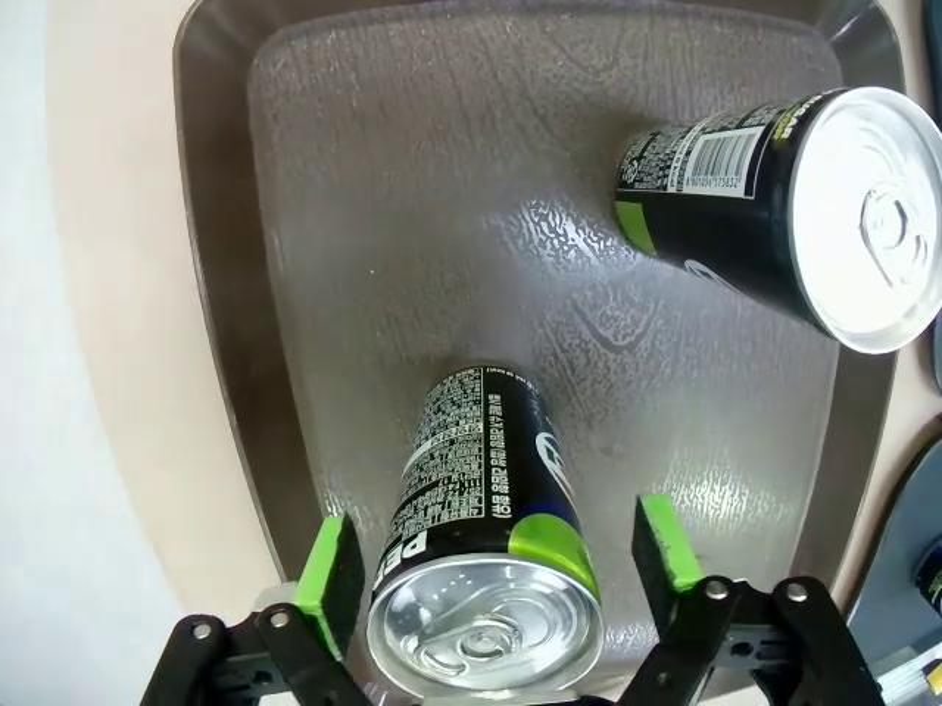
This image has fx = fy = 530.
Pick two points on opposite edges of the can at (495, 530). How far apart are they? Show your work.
Real span: about 4.3 cm
Opposite edges: (390, 533), (578, 529)
Span in the image = sqrt((578 - 390)^2 + (533 - 529)^2) = 188 px
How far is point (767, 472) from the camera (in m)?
0.23
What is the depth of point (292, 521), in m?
0.22
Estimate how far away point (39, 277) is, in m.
0.19
